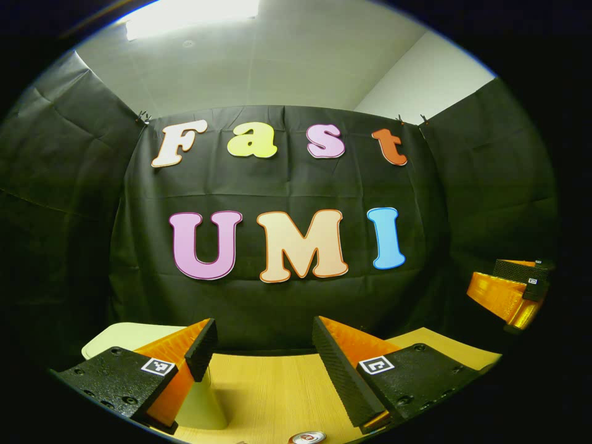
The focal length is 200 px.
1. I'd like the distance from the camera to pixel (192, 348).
~0.08 meters
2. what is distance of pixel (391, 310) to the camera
~0.69 meters
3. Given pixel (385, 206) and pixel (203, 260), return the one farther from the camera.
Pixel (385, 206)
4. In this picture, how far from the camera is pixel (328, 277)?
~0.70 meters
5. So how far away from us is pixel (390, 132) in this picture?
~0.88 meters
